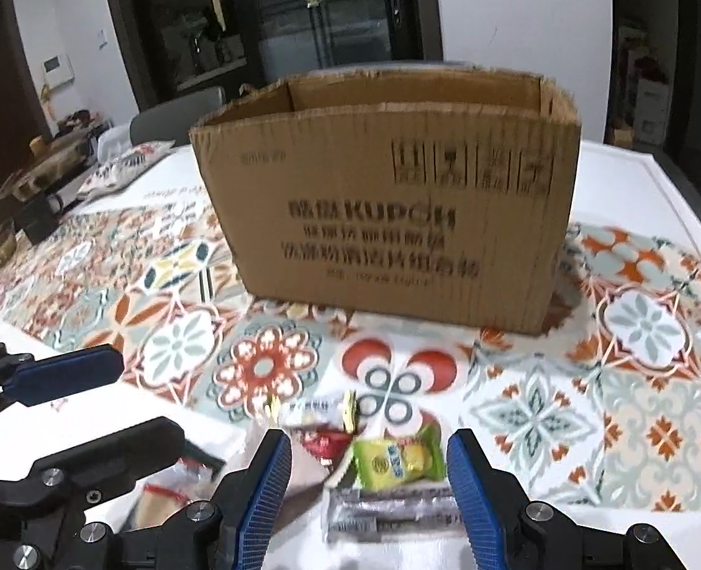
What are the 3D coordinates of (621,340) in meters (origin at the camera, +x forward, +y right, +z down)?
(0.227, 0.197, 0.034)

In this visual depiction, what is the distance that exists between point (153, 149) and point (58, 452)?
880 mm

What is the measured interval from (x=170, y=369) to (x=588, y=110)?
1.453 metres

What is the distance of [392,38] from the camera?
1261 mm

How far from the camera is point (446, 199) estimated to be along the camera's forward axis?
0.651ft

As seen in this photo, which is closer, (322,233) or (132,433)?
(132,433)

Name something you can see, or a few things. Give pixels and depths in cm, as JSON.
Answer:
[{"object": "open cardboard box", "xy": [395, 206], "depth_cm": 21.3}, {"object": "red packet", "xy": [323, 445], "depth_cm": 19.1}, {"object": "silver bar", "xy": [395, 513], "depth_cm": 15.7}, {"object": "patterned bag", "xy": [128, 162], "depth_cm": 71.6}, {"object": "green-yellow packet", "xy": [398, 461], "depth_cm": 17.9}]

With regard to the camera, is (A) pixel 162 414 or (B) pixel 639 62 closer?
(A) pixel 162 414

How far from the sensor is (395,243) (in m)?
0.231

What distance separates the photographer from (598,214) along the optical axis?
35.3 centimetres

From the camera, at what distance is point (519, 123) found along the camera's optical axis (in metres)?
0.156

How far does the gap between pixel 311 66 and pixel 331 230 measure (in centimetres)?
155.4

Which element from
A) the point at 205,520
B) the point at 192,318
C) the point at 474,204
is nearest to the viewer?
the point at 205,520

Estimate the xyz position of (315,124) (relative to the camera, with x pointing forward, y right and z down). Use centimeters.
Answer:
(19.3, -1.9, -8.7)

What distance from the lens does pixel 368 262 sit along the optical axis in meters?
0.249

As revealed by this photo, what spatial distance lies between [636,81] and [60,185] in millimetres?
3761

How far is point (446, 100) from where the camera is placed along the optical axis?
0.291 meters

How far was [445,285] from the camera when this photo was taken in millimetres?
240
